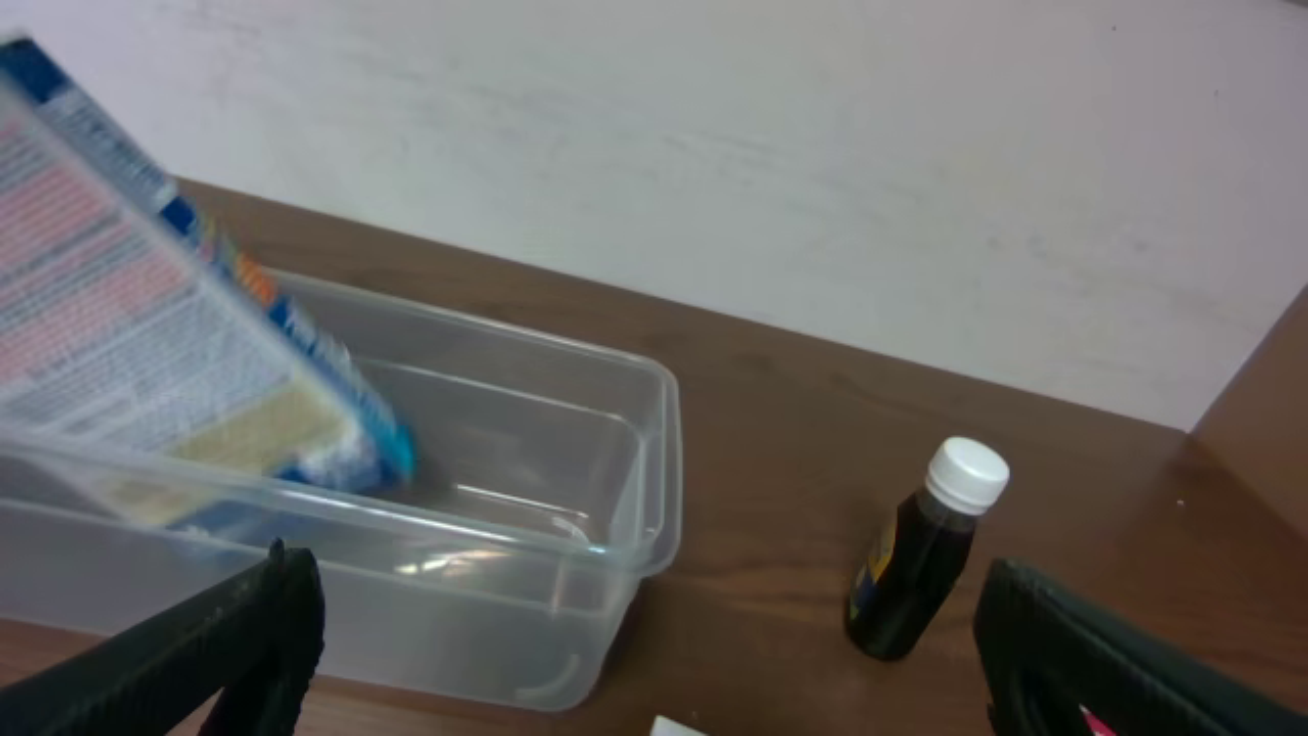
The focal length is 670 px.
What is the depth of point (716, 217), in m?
0.577
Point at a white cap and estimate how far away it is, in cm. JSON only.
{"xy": [969, 469], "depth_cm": 27.8}
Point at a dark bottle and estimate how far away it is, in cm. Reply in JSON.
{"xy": [914, 563], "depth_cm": 29.5}
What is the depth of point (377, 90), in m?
0.539
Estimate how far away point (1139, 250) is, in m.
0.575
